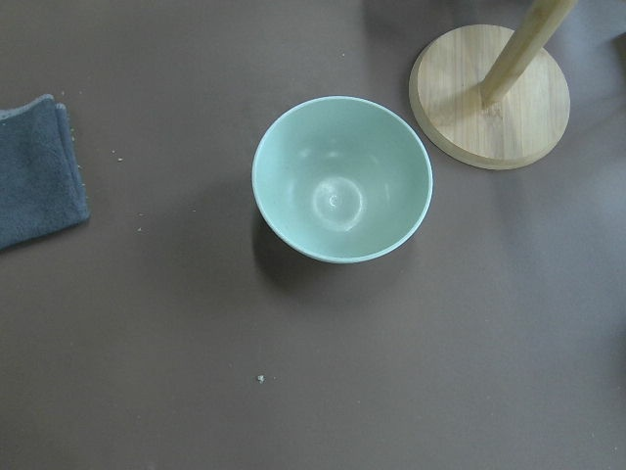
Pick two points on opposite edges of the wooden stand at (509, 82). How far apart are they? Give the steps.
Actual size ≈ 14.6 cm
Edge pixels: (411, 76), (566, 86)
Apparent size = √((566 - 411)² + (86 - 76)²) = 155 px
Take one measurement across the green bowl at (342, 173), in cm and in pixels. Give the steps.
Actual size ≈ 13.2 cm
Edge pixels: (252, 179), (431, 179)
Apparent size = 431 - 252 = 179 px
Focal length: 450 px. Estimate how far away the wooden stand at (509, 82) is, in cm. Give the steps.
Depth = focal length × actual size / apparent size = 450 × 14.6 / 155 = 42.4 cm
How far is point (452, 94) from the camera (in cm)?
41.2
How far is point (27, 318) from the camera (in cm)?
34.9
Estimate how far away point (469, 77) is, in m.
0.42
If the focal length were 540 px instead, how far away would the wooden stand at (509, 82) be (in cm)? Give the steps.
Depth = focal length × actual size / apparent size = 540 × 14.6 / 155 = 50.9 cm
